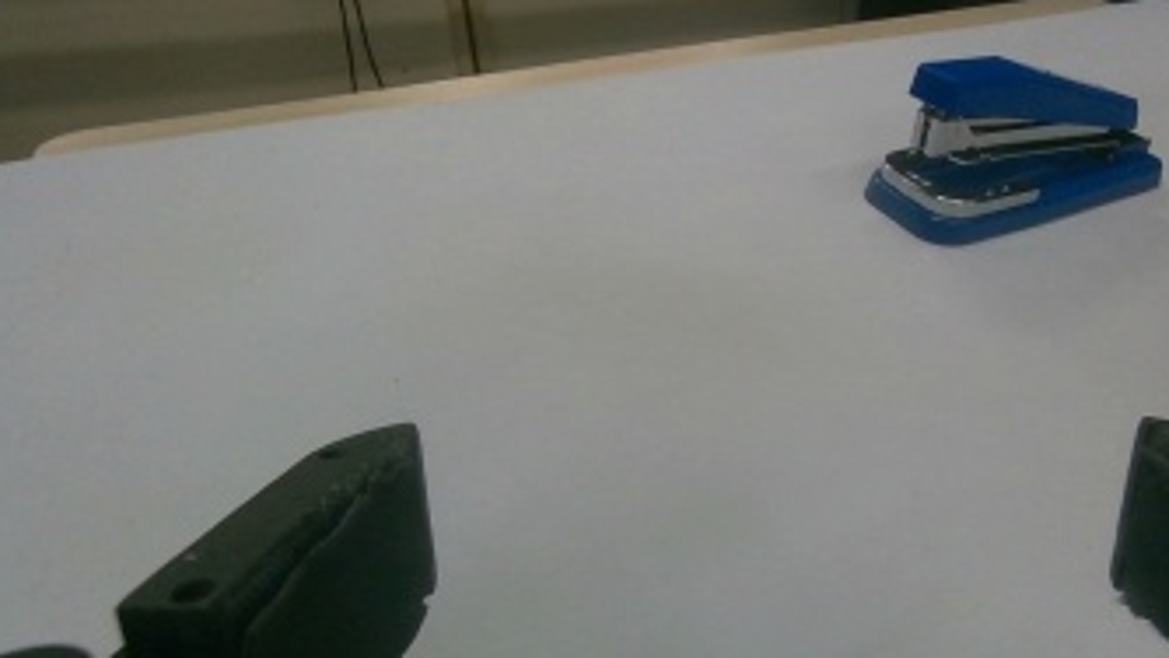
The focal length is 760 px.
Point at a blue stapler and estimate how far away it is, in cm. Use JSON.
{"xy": [1027, 152], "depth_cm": 30.7}
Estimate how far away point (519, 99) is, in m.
0.400
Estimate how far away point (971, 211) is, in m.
0.294
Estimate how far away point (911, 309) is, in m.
0.264
